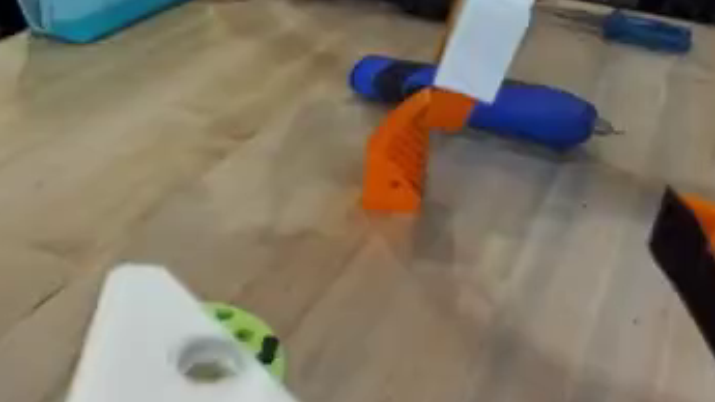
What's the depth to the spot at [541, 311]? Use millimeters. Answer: About 453 millimeters from the camera.
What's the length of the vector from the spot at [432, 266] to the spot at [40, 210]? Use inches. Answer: 10.4 inches
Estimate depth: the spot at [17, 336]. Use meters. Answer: 0.402 meters or so.
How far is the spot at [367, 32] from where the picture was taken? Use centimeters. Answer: About 81.3 centimeters from the camera.
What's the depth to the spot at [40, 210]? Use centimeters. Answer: About 50.0 centimeters from the camera.
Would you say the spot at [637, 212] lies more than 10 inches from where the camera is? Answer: Yes.
